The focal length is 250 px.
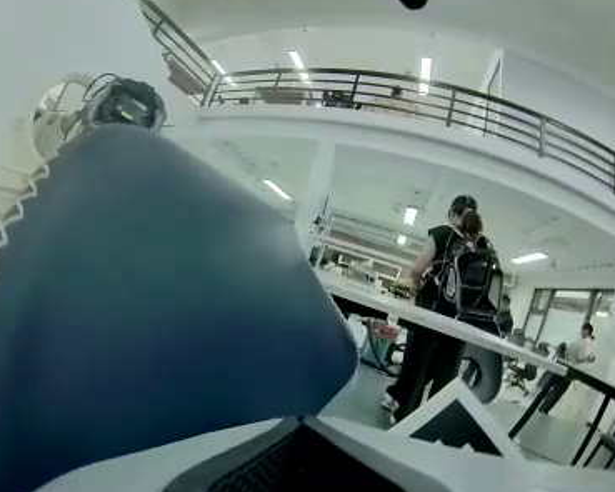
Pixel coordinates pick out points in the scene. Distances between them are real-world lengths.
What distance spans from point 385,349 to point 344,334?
7.025ft

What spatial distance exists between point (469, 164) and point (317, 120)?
194.0cm

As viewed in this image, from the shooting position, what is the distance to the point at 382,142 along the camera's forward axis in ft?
9.751

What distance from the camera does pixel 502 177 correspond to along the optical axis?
2.494 metres

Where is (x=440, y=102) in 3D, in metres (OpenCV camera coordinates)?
(1.743, -1.970, 3.028)

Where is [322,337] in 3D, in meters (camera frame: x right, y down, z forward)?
(0.019, 0.116, 0.303)

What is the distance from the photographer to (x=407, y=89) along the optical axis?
124.72 inches

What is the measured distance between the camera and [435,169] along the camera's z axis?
293.5cm

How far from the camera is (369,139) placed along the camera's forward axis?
119.39 inches

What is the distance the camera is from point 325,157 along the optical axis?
3158 millimetres

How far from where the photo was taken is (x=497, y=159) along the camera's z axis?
8.275 ft

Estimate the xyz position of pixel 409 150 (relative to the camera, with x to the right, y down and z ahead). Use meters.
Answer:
(1.184, -1.150, 2.860)

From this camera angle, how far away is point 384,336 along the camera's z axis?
2.241 meters

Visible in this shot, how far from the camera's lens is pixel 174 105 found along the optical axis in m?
3.694
